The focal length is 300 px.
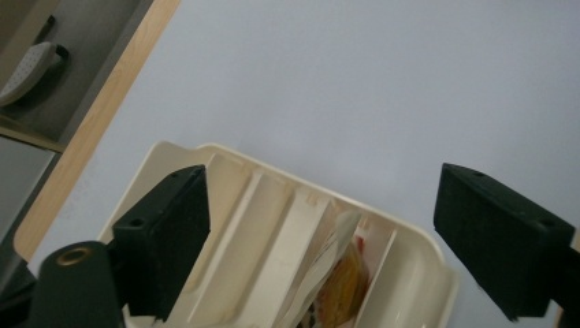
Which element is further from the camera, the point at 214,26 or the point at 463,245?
the point at 214,26

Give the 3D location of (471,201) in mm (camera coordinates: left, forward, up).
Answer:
(-50, 81, -10)

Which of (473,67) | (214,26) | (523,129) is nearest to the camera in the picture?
(523,129)

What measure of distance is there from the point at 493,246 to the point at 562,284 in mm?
14

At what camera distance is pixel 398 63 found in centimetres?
29.2

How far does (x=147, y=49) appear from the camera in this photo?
44.2 centimetres

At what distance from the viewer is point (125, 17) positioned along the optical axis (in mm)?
1483

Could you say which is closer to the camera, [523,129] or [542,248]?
[542,248]

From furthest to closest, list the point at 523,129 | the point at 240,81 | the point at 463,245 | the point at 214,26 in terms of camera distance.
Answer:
1. the point at 214,26
2. the point at 240,81
3. the point at 523,129
4. the point at 463,245

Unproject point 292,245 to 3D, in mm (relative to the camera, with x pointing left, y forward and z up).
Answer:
(-2, 268, -73)

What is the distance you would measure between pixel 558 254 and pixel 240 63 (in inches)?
13.66

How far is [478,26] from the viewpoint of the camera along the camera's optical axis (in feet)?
0.907

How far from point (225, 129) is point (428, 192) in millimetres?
218

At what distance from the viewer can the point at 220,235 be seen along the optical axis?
11.50 inches

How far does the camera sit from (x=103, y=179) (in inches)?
14.65

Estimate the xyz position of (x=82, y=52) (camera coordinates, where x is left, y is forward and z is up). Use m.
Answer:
(1.066, 1.512, 0.574)

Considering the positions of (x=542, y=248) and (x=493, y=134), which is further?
(x=493, y=134)

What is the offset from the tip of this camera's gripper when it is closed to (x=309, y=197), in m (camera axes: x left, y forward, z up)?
(-0.008, 0.156, -0.023)

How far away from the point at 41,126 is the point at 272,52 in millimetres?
1617

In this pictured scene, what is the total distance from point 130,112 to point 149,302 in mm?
384

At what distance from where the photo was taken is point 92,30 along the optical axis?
1.541 meters

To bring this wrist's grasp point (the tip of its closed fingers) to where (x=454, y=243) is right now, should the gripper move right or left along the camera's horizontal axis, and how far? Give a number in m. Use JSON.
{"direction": "right", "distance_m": 0.041}

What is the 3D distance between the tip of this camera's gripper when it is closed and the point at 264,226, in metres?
0.159

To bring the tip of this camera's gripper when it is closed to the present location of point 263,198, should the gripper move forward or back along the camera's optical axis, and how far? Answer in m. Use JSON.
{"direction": "forward", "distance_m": 0.135}

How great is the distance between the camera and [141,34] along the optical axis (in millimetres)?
461

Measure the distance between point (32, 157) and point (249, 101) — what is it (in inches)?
51.00

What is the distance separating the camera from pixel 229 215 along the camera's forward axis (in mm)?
294
